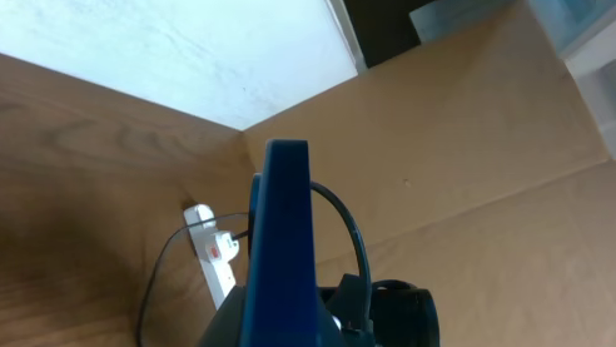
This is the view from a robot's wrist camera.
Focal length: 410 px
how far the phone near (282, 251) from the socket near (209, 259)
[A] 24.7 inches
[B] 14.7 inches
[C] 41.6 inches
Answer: [A]
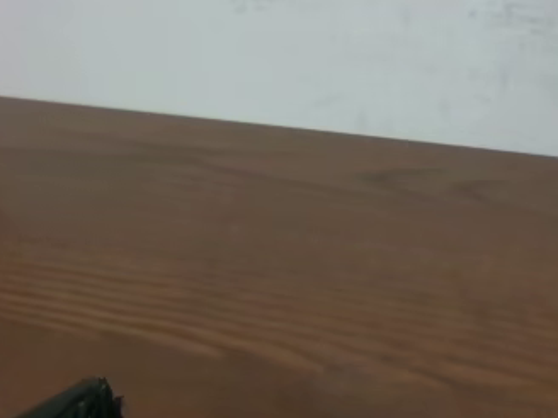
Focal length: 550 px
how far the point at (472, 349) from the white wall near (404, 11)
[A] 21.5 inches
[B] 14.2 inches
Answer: [B]
